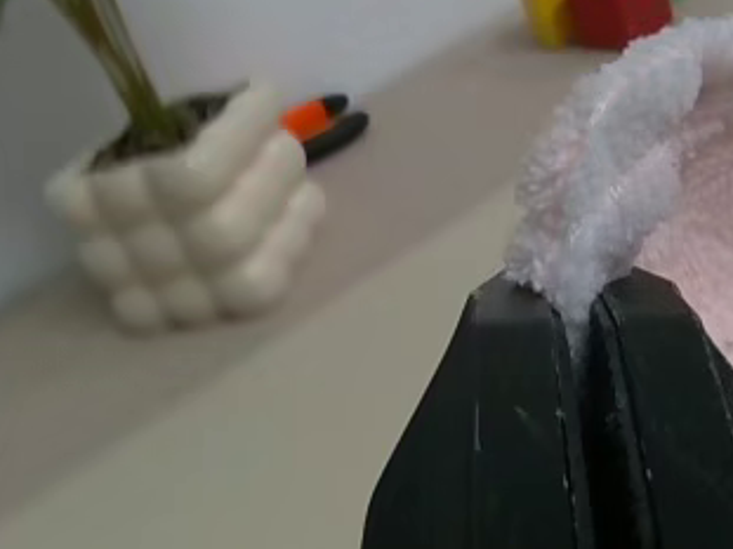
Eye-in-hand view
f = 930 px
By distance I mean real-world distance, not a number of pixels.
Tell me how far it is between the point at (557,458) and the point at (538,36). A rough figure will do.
51cm.
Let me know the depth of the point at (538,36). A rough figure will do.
54cm.
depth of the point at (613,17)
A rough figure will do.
49cm.
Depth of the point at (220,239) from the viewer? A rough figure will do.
40cm.
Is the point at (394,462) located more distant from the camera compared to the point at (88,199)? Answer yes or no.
No.
